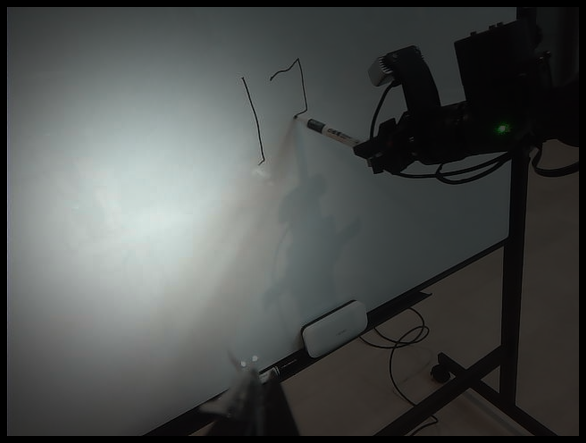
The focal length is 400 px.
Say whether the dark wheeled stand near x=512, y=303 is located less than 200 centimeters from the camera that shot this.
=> yes
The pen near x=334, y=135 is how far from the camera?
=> roughly 55.4 centimeters
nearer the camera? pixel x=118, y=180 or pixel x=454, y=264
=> pixel x=118, y=180
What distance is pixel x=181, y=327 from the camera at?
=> roughly 61.0 centimeters
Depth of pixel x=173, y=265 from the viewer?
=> roughly 57.5 centimeters
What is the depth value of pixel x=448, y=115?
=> roughly 40.9 centimeters
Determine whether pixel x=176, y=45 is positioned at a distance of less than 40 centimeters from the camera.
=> no
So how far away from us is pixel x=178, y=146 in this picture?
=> roughly 53.1 centimeters
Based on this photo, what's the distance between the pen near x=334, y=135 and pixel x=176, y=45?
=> roughly 22.6 centimeters
